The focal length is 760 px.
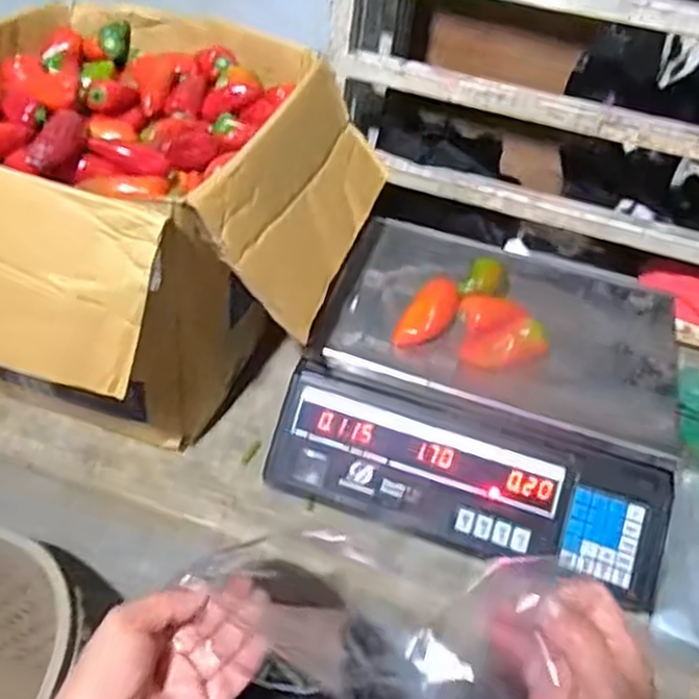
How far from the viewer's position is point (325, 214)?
685mm

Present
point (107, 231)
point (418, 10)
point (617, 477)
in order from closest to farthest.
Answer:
point (107, 231) < point (617, 477) < point (418, 10)

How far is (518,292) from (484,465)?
0.189m

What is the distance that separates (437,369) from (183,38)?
1.456 ft

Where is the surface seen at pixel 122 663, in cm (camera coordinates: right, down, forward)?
(-11.7, 15.7, 42.8)

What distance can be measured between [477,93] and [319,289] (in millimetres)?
292

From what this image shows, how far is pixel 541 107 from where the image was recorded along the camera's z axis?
2.467ft

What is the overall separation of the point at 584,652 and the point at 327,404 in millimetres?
336

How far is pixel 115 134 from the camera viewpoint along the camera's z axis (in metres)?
0.688

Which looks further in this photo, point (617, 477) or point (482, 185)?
point (482, 185)

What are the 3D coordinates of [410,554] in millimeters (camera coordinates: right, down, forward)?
(52, 167, 685)

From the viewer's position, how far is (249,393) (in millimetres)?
784

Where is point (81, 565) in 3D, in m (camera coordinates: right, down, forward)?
(-0.240, 0.185, 0.726)

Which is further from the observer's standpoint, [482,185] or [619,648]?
[482,185]

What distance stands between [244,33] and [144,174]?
21.7cm

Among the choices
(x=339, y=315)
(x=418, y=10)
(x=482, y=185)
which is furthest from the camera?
(x=418, y=10)

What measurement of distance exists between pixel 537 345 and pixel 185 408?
1.043ft

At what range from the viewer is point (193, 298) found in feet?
2.013

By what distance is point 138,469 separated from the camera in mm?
710

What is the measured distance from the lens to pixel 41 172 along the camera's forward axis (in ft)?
1.979

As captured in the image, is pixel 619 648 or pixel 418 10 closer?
pixel 619 648

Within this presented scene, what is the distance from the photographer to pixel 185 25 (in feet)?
2.517

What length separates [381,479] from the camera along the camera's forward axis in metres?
0.680
